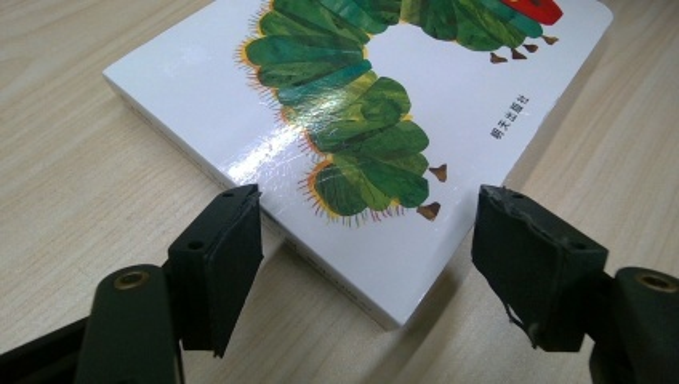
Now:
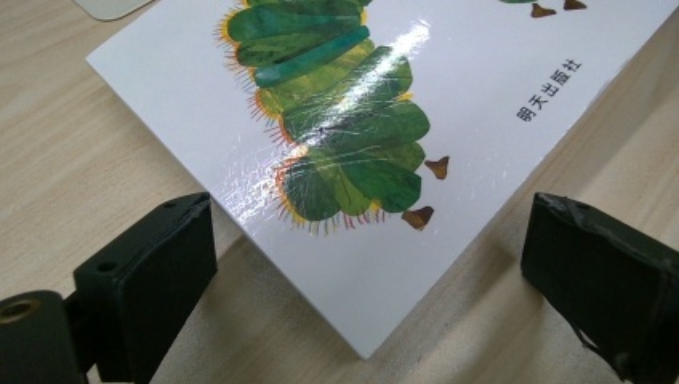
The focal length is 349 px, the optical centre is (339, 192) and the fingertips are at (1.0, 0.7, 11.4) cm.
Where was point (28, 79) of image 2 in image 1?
[37, 51]
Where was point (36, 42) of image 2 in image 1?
[39, 17]
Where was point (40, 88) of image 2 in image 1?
[51, 60]
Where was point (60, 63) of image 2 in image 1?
[66, 37]
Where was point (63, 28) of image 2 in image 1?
[64, 4]
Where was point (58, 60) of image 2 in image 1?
[64, 34]
